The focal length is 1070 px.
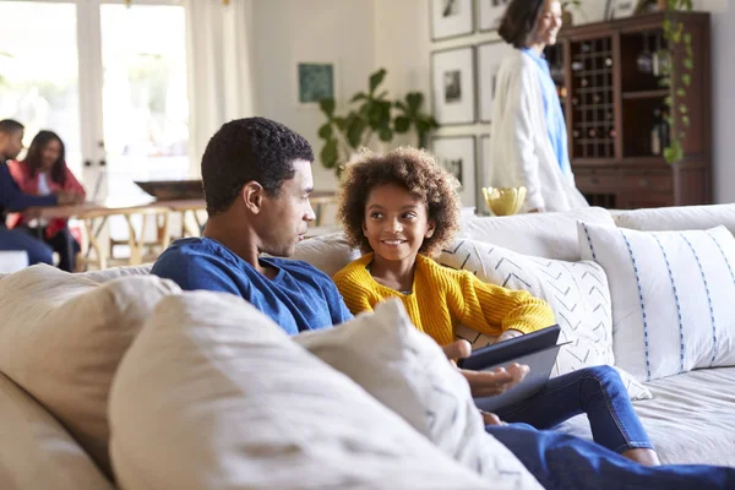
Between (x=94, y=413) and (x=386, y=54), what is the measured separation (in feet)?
27.7

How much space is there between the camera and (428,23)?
8.91 m

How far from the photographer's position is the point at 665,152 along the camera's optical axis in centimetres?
606

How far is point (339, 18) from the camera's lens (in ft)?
30.8

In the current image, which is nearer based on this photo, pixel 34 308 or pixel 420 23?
pixel 34 308

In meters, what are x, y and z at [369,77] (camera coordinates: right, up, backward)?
(0.02, 1.47, -9.40)

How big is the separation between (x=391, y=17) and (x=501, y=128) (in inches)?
207

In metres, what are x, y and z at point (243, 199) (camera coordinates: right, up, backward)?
(-0.23, 0.09, -2.02)

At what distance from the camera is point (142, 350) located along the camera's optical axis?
1.03 m

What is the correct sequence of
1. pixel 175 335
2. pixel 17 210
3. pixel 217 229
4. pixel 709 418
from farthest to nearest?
1. pixel 17 210
2. pixel 709 418
3. pixel 217 229
4. pixel 175 335

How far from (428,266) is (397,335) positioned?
1.42 meters

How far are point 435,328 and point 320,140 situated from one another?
695 centimetres

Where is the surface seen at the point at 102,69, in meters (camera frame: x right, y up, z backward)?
(-2.10, 1.39, -8.50)

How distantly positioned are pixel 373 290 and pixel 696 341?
101cm

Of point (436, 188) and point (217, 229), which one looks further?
point (436, 188)

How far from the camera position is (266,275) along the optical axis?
210 centimetres

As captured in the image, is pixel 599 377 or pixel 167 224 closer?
pixel 599 377

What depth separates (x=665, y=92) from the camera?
20.5 feet

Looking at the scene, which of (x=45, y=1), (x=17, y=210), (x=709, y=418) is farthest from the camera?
(x=45, y=1)

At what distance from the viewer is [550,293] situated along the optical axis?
2740 mm

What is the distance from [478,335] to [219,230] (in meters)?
0.79

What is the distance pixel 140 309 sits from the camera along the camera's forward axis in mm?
1216

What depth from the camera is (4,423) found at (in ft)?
4.40
